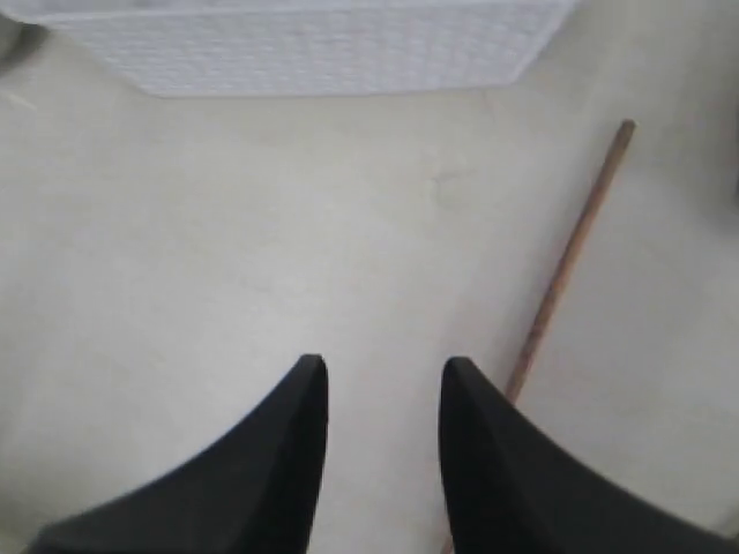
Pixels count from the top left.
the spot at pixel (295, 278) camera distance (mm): 266
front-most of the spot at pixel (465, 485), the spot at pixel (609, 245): spot at pixel (465, 485)
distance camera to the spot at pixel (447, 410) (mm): 107
